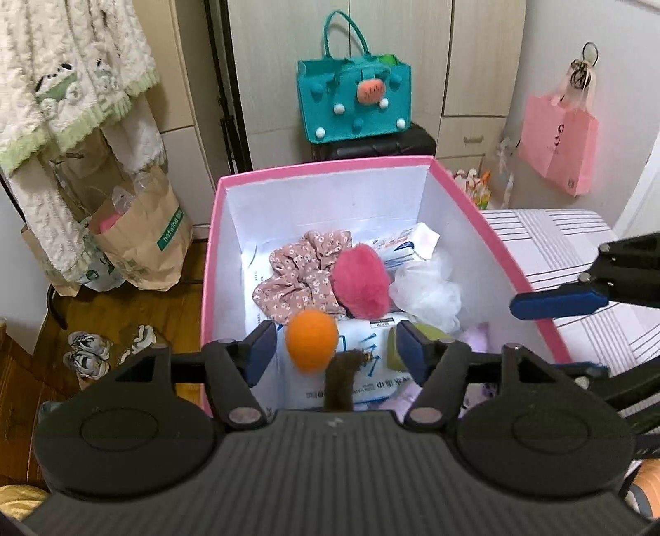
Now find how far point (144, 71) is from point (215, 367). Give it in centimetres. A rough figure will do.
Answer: 87 cm
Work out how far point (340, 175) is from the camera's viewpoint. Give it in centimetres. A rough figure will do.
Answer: 27 cm
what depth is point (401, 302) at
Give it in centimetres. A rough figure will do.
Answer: 24 cm
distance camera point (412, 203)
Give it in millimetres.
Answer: 299 mm
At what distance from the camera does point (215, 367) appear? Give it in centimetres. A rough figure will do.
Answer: 8 cm
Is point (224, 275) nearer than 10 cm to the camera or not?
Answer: No
